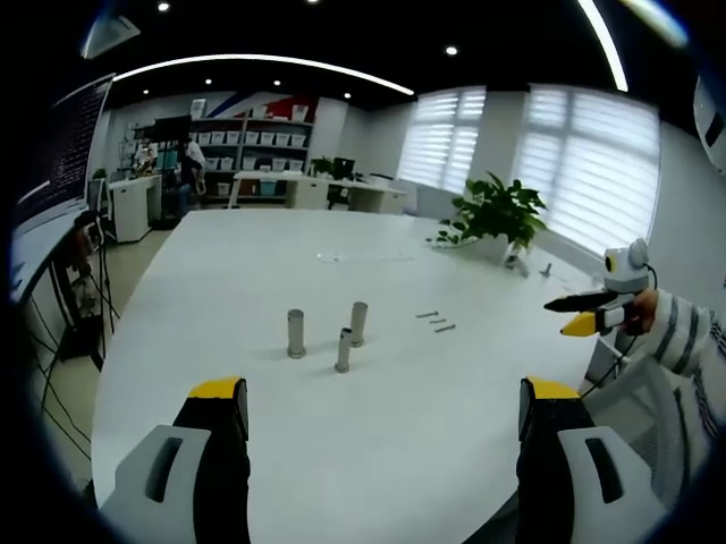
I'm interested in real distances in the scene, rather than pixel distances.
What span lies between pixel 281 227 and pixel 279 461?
73.6 cm

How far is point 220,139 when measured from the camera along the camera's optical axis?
11.219ft

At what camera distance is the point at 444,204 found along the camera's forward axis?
60.53 inches

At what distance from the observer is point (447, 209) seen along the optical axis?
1.556 meters

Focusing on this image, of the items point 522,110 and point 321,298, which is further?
point 522,110

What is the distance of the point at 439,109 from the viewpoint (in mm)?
3211

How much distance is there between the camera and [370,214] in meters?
1.215

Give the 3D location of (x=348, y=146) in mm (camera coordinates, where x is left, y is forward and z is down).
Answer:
(724, 4994, -3050)

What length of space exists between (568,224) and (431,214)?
5.194ft

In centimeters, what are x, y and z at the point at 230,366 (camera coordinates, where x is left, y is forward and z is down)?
(18.3, 24.0, 11.0)

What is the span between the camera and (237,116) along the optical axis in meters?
3.513

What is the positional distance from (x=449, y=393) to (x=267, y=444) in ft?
0.751

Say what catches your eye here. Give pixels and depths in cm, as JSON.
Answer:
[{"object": "white counter", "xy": [454, 387], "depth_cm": 29.4}]

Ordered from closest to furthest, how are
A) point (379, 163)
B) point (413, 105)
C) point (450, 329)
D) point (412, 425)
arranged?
1. point (412, 425)
2. point (450, 329)
3. point (413, 105)
4. point (379, 163)

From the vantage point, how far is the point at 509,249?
98.4 centimetres

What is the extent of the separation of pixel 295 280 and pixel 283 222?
0.433 m

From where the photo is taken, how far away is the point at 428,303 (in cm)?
49.4

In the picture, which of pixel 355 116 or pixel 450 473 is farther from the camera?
pixel 355 116
